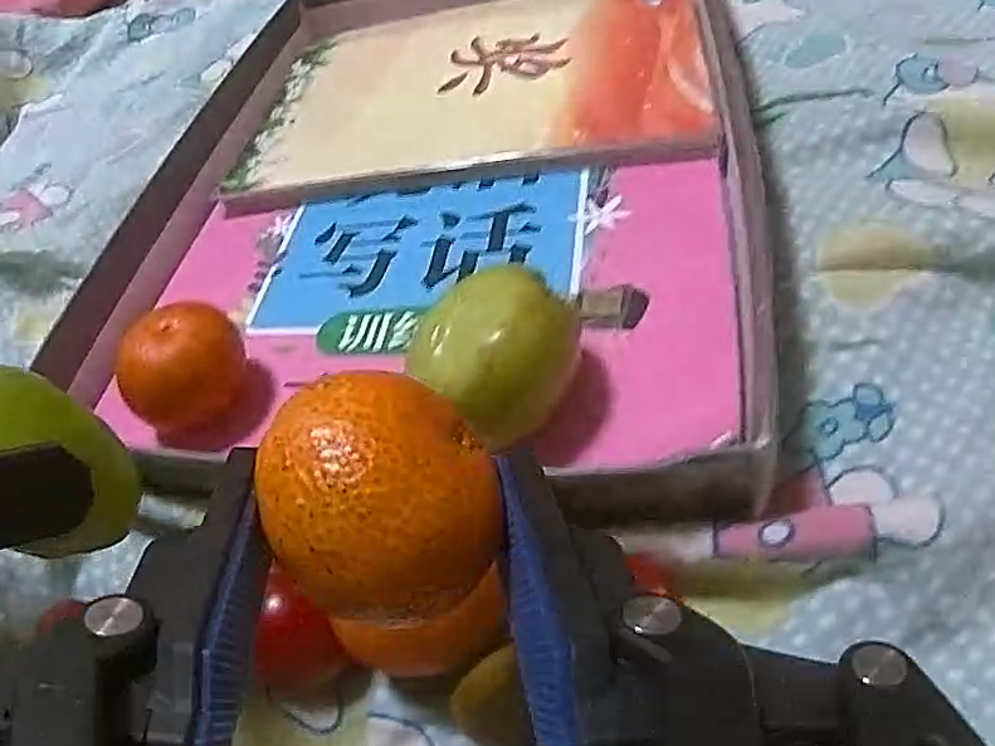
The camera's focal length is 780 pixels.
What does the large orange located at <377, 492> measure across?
Around 33 mm across.
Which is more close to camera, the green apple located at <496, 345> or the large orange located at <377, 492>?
The large orange is nearer.
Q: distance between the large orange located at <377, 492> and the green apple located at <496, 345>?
I'd say 88 mm.
